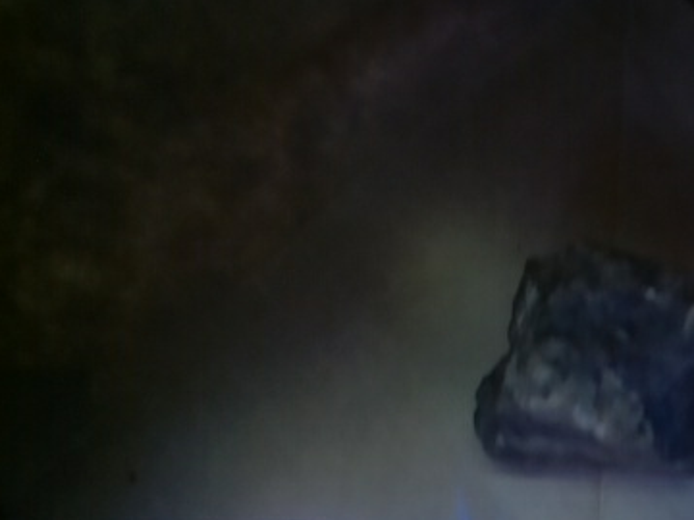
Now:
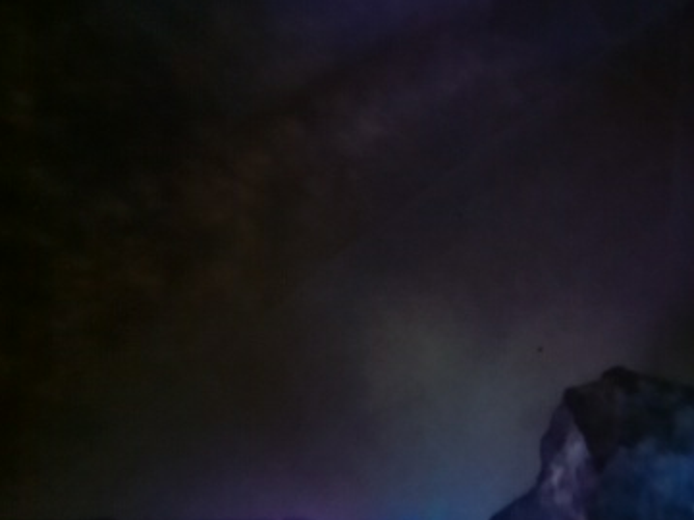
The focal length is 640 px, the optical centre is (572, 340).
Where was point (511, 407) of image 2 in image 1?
[495, 295]
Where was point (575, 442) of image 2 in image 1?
[532, 295]
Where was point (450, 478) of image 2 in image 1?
[448, 351]
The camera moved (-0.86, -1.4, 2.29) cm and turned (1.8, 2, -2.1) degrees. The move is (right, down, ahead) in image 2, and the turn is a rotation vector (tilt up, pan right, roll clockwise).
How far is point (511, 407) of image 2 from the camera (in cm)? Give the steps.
Match in image 1: (495, 295)
Lens distortion: small
Corrected for the turn = (495, 295) rotated by (-1.8, -2, 2.1) degrees = (474, 312)
Parallax in y = 312 − 407 = -95 px
Pixels from centre = 312 − 340 = -28 px
Depth = (focal length × move down − pixels from centre × move ahead) ÷ parallax = (640 × (-1.4) − (-28) × 2.29) ÷ (-95) = (-896 − (-64.12)) ÷ (-95) = -831.88 ÷ (-95) = 8.8 cm
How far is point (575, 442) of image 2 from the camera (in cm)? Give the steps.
Match in image 1: (532, 295)
Lens distortion: small
Corrected for the turn = (532, 295) rotated by (-1.8, -2, 2.1) degrees = (511, 313)
Parallax in y = 313 − 442 = -129 px
Pixels from centre = 313 − 340 = -27 px
Depth = (focal length × move down − pixels from centre × move ahead) ÷ parallax = (640 × (-1.4) − (-27) × 2.29) ÷ (-129) = (-896 − (-61.83)) ÷ (-129) = -834.17 ÷ (-129) = 6.5 cm
